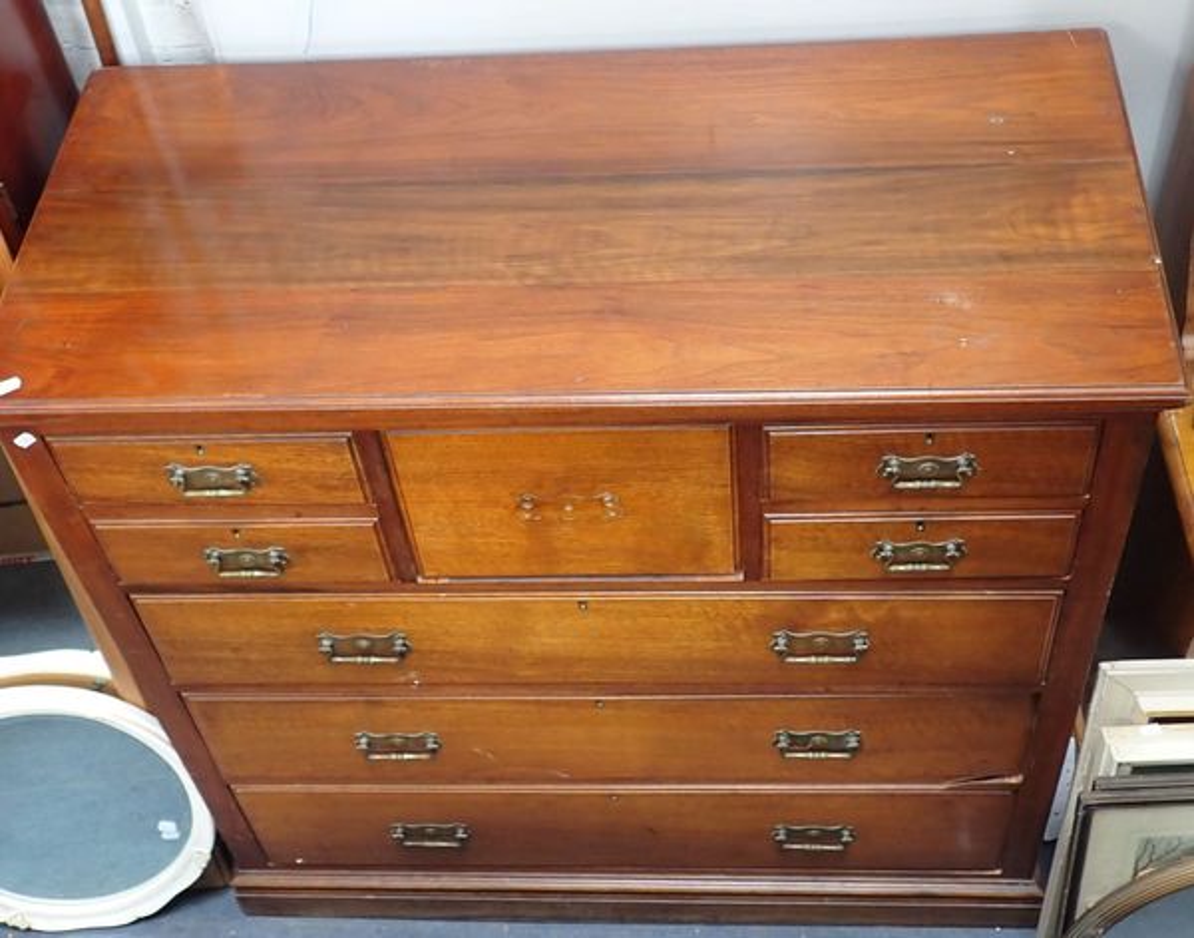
**Question:** What's the depth of the drawer located at (613, 642) in this frame? Report lengths in cm.
**Answer:** 263 centimeters

**Question:** quick q: the surface at (1127, 620) farther from cam than the surface at (570, 72)? Reply YES or NO.
**Answer:** YES

**Question:** For this image, determine the depth of the surface at (1191, 94). Report lengths in cm.
**Answer:** 272 centimeters

